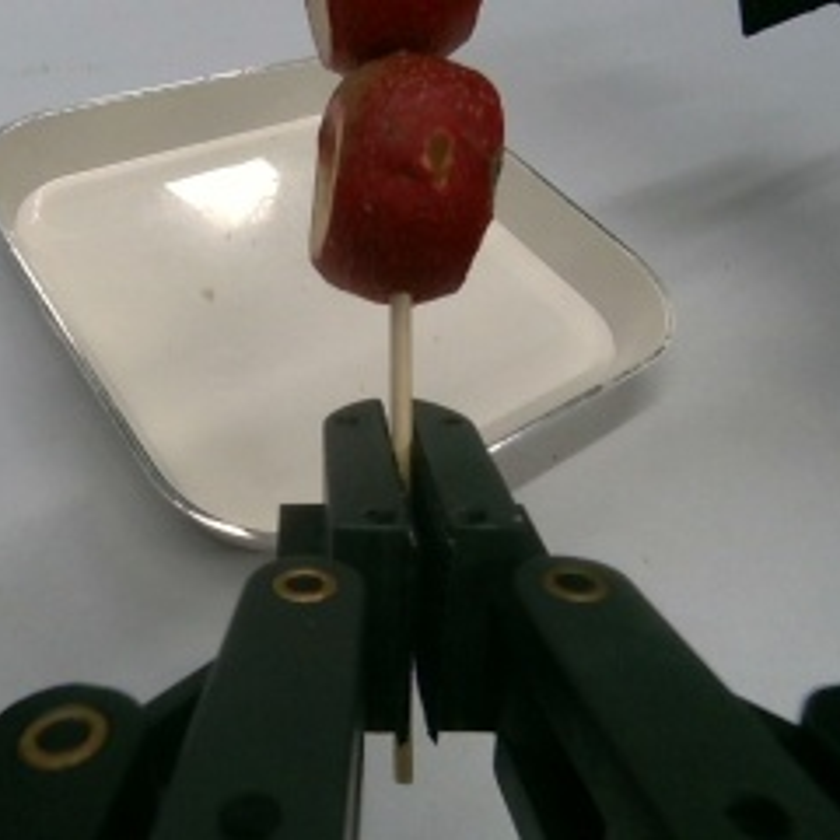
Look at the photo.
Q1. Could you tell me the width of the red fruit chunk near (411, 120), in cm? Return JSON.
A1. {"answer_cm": 1.8}

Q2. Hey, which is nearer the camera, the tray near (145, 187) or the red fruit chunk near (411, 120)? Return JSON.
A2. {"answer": "red fruit chunk"}

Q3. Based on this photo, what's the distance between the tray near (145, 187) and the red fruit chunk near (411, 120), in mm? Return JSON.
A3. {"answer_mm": 167}

